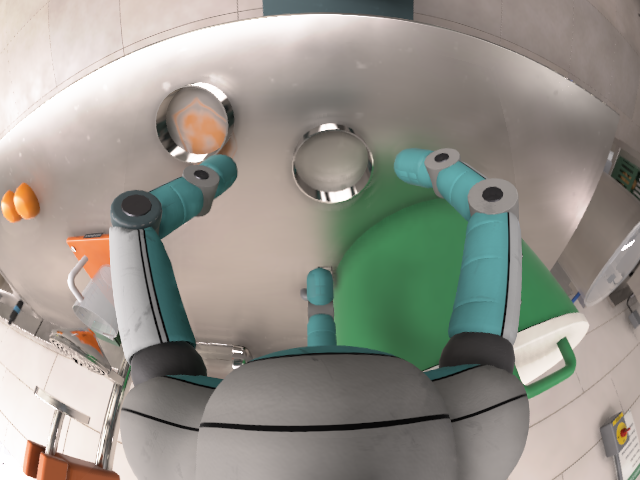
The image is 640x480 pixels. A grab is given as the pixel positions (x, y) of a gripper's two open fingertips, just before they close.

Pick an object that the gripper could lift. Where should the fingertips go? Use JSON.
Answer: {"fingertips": [[323, 114], [327, 137]]}

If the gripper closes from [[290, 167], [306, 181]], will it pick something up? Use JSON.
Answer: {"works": false, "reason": "too_narrow"}

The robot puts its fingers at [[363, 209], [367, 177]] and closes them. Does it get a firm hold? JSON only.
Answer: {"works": false, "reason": "finger_hits_object"}

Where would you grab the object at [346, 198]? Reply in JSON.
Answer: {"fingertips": [[332, 209], [333, 177]]}

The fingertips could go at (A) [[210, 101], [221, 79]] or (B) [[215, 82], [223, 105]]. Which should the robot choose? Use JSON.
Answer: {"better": "A", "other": "finger_hits_object"}

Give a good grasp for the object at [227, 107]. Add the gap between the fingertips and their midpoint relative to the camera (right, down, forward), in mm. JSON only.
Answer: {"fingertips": [[217, 110], [239, 99]], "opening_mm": 26, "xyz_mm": [-91, -134, 215]}

